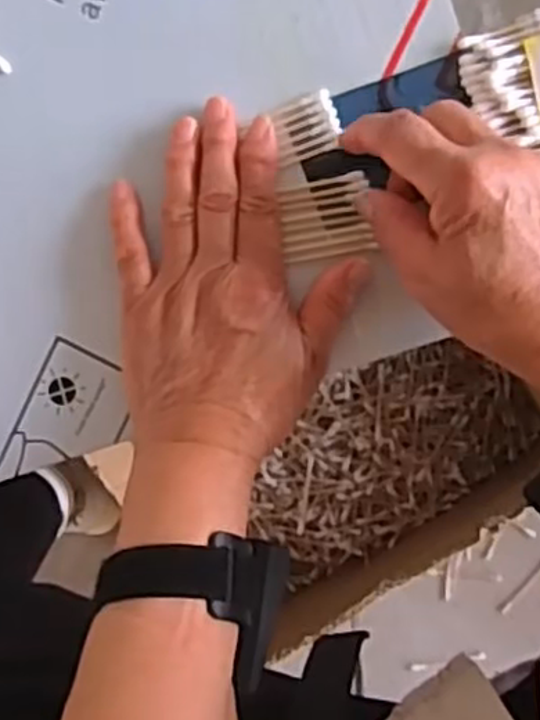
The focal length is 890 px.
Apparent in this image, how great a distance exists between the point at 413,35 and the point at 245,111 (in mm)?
86

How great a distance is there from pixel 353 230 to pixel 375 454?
42.7 centimetres

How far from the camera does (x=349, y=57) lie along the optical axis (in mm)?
422

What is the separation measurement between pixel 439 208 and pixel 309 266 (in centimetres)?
9.0

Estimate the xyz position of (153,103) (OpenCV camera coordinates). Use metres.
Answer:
(-0.058, -0.127, 0.433)

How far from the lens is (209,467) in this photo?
384mm

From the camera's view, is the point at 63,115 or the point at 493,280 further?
the point at 63,115

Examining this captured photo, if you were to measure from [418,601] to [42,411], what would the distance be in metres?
0.56

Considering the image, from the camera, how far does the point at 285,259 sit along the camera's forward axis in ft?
1.41

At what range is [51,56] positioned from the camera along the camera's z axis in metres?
0.43

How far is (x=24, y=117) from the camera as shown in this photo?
0.43m

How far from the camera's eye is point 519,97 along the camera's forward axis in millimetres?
407

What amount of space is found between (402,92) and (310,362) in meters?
0.14

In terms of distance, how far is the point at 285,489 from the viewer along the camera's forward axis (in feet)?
2.76

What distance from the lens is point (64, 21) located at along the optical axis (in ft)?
1.41

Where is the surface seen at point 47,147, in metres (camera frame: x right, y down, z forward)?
(-0.110, -0.106, 0.435)

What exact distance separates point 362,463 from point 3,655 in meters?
0.35

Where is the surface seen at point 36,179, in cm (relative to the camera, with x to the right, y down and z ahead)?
(-11.6, -9.0, 43.6)

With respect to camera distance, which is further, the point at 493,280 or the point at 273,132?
the point at 273,132

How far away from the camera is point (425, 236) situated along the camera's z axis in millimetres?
372

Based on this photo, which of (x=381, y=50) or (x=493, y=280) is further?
(x=381, y=50)
